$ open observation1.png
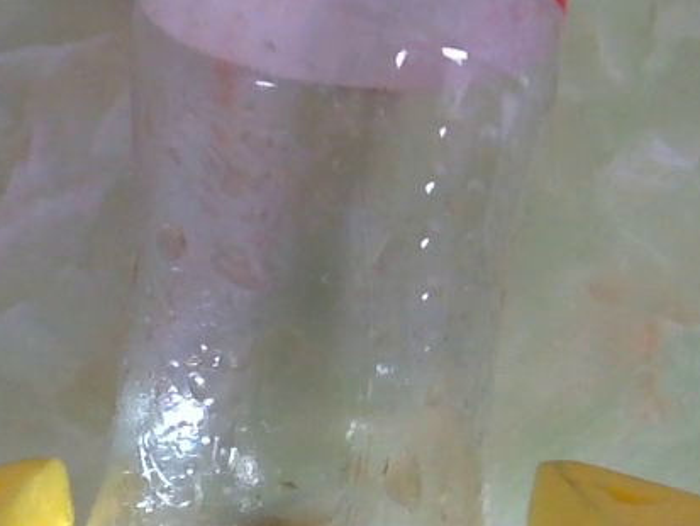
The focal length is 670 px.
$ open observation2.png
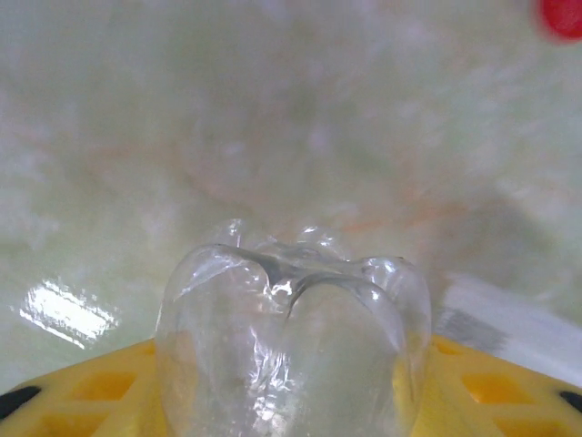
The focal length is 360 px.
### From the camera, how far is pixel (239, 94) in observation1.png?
7.8 centimetres

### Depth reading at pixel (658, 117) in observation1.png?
14.0 centimetres

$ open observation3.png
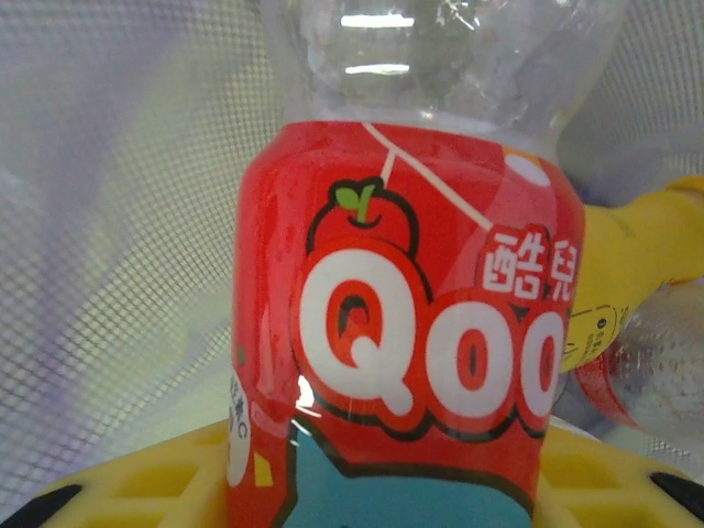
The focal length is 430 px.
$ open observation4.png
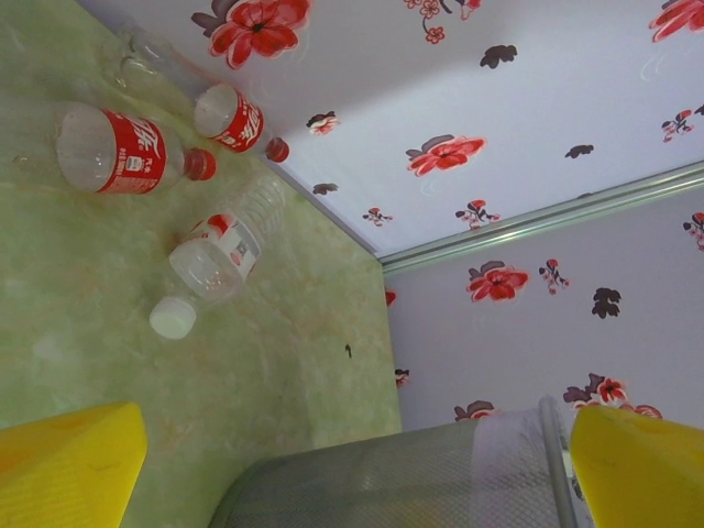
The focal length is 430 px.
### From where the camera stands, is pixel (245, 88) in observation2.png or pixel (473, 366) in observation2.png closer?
pixel (473, 366) in observation2.png

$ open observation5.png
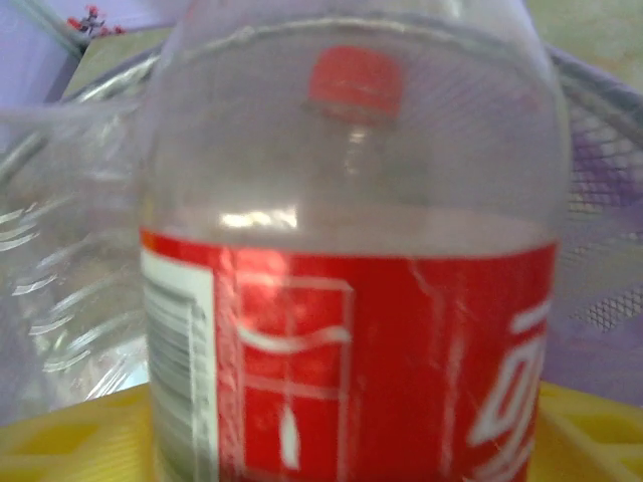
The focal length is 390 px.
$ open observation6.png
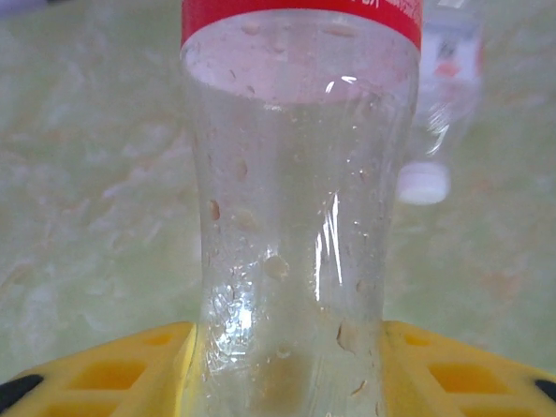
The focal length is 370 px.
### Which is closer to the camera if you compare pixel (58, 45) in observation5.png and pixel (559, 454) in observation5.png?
pixel (559, 454) in observation5.png

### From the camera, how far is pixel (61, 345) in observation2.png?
13.5 centimetres

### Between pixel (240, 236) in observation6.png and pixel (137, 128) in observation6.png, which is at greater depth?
pixel (137, 128) in observation6.png

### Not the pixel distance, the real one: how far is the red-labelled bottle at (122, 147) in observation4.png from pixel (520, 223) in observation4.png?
74.2 centimetres

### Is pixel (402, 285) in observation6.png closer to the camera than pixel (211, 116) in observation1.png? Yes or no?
no

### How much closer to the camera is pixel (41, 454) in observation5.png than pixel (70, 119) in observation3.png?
5.6 centimetres

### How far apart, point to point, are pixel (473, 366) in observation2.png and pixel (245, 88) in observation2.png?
11.7 centimetres

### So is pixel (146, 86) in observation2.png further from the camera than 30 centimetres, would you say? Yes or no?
no

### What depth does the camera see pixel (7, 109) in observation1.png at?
12.4 centimetres

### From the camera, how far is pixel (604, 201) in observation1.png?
13.9 centimetres

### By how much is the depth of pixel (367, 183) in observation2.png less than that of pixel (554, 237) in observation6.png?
11.2 centimetres

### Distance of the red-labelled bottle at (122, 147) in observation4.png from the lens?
30.5 centimetres

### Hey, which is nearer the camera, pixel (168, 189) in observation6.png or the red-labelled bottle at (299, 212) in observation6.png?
the red-labelled bottle at (299, 212) in observation6.png

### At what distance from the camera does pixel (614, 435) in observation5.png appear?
7.0 centimetres

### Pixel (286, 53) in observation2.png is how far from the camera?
13.9 centimetres

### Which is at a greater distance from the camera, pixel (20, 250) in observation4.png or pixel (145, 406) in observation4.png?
pixel (145, 406) in observation4.png

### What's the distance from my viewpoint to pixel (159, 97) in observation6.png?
29.5 centimetres

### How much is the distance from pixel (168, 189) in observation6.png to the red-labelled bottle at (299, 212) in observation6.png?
22.4 centimetres

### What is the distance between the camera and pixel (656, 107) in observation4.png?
61.2 centimetres

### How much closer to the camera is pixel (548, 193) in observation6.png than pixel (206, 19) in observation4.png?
14.9 centimetres

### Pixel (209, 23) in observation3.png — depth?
13.3 centimetres

